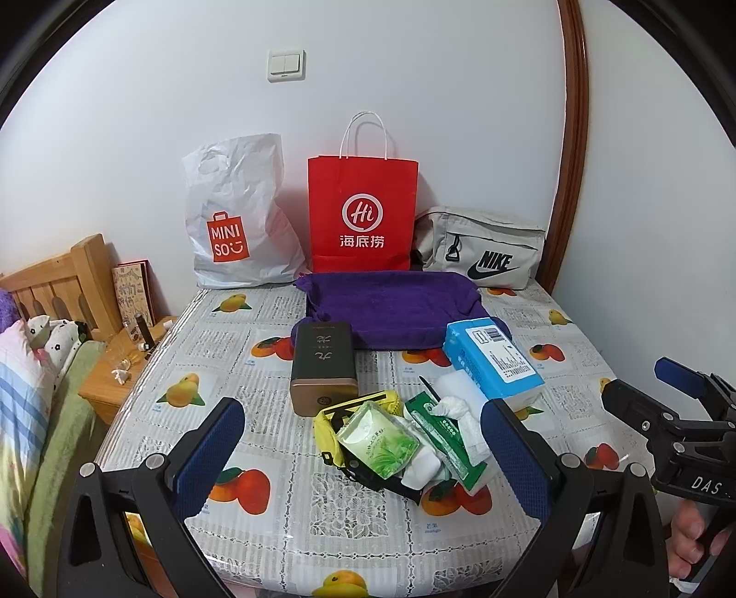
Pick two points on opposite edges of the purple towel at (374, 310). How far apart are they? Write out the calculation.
Actual span ≈ 33.8 cm
Opposite edges: (306, 310), (485, 310)
Apparent span = 485 − 306 = 179 px
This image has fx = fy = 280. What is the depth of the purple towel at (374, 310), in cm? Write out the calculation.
Distance from the camera = focal length × actual span / apparent span = 280 × 33.8 / 179 = 52.9 cm
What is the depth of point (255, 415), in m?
0.336
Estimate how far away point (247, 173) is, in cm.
44.2
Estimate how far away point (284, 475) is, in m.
0.271
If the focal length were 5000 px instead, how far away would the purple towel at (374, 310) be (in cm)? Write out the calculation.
Distance from the camera = focal length × actual span / apparent span = 5000 × 33.8 / 179 = 944.1 cm
